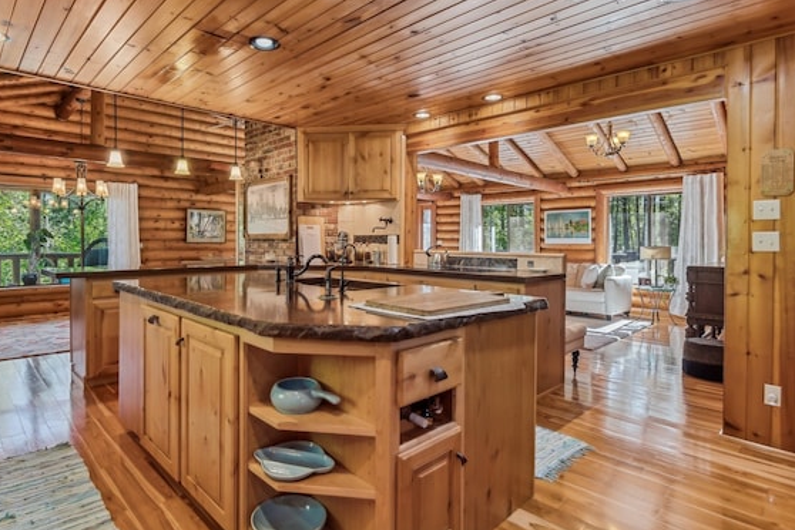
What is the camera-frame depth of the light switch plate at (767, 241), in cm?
274.0
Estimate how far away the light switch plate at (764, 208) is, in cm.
273.6
